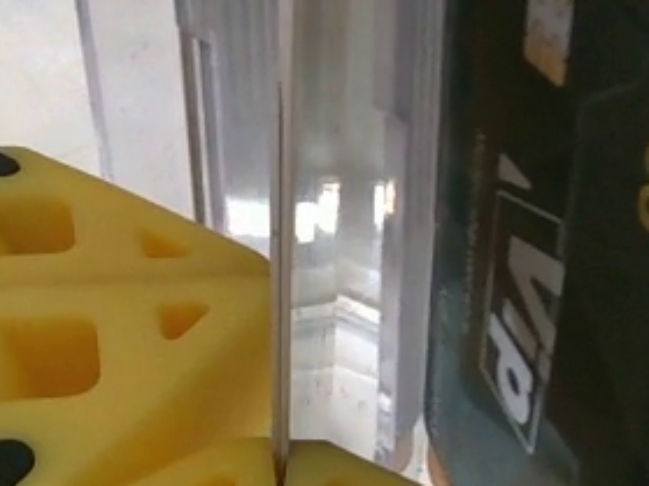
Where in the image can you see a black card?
[580,229]

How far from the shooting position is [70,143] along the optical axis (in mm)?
227

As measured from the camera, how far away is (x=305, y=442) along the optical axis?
0.091 m

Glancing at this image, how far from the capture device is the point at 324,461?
0.086 meters

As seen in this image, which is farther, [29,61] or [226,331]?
[29,61]

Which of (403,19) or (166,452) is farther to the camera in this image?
(403,19)

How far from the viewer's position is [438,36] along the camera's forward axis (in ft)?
0.410

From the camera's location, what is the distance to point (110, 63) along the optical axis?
20.3 cm

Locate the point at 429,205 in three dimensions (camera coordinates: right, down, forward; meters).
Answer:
(0.016, -0.006, 0.139)

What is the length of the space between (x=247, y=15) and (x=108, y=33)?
6.6 cm

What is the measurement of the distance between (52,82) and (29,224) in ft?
0.401

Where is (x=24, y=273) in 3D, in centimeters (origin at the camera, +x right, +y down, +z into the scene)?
(-3.2, 0.3, 9.8)

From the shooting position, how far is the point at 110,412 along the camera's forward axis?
0.086 m

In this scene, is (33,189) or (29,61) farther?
(29,61)

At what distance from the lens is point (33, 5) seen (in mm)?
211

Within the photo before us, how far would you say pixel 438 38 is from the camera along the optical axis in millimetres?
125

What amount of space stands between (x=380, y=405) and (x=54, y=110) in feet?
0.378
